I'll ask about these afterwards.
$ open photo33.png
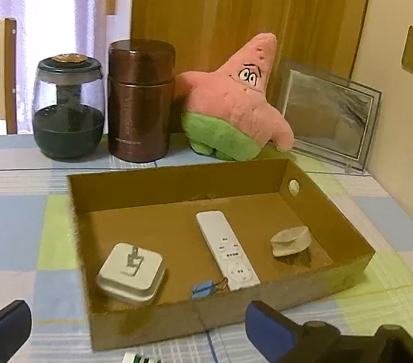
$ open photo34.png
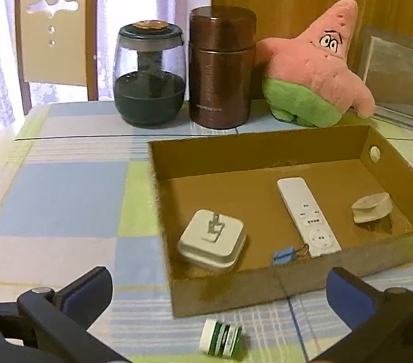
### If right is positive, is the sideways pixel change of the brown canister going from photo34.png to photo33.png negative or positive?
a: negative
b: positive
a

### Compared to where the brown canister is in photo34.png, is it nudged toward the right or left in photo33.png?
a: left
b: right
a

